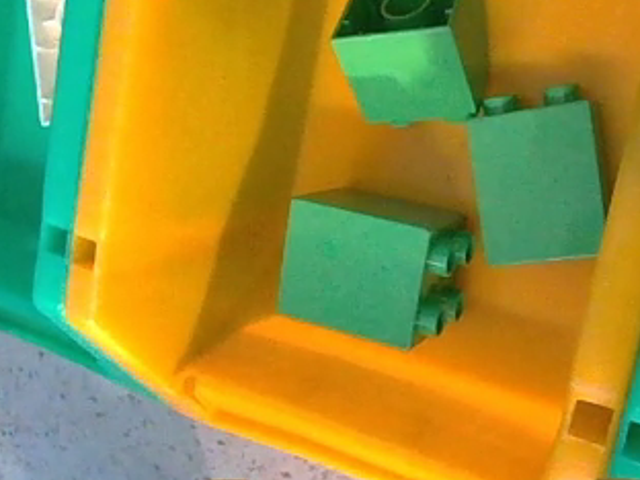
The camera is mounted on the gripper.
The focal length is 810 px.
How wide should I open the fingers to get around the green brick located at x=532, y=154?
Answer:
about 31 mm
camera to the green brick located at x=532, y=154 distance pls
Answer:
about 198 mm
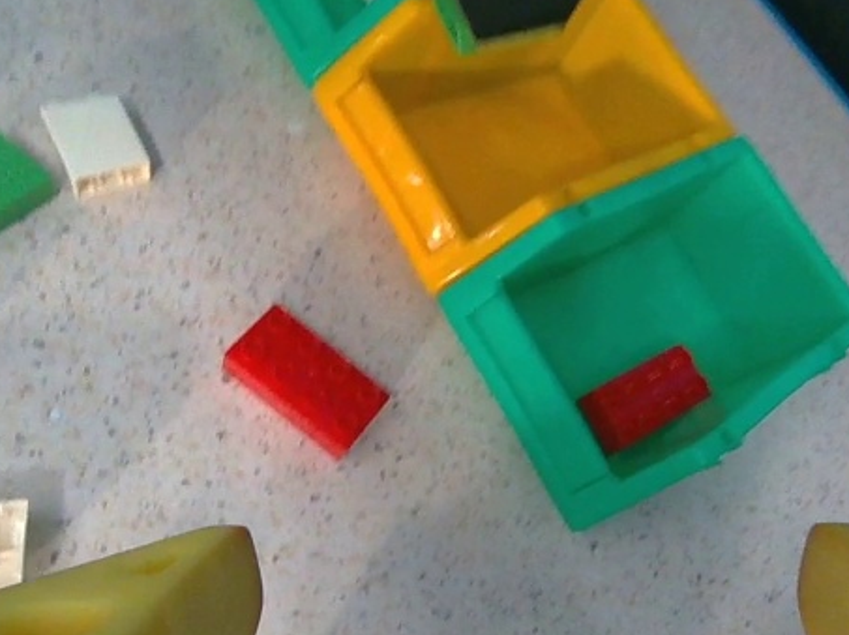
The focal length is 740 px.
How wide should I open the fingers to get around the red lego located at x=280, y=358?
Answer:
about 33 mm
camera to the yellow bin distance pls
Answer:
about 415 mm
